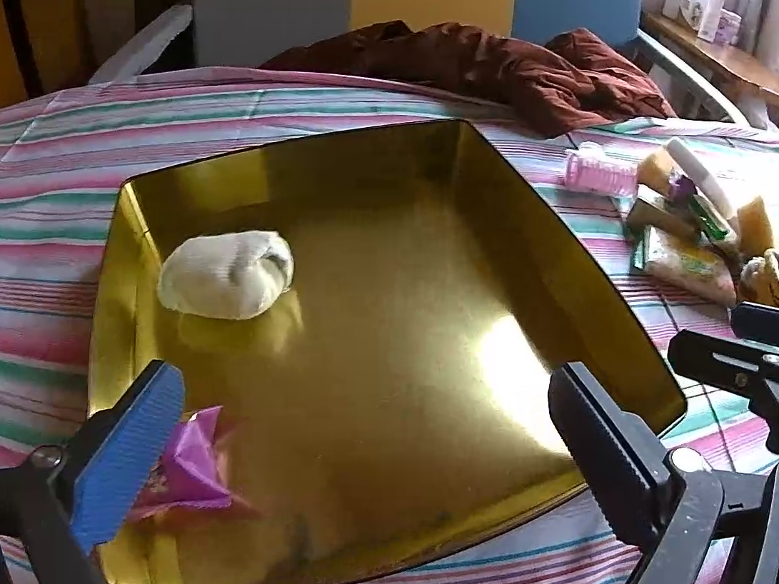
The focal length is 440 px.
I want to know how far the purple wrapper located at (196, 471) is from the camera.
approximately 16.4 centimeters

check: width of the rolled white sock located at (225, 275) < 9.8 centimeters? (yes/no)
yes

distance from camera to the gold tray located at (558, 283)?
approximately 27.0 centimeters

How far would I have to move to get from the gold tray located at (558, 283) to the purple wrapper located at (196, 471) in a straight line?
approximately 24.0 centimeters

